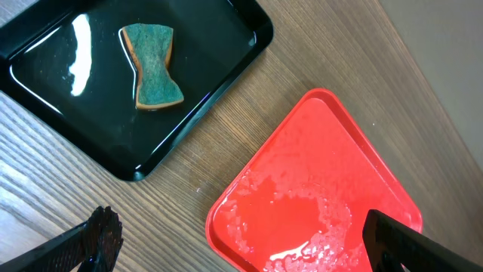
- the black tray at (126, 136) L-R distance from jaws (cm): left: 13.8
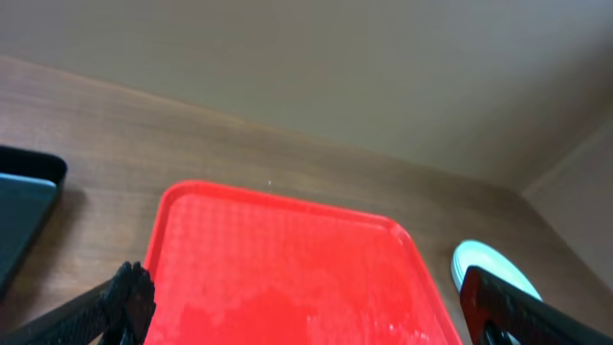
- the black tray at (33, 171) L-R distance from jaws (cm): left: 30.1
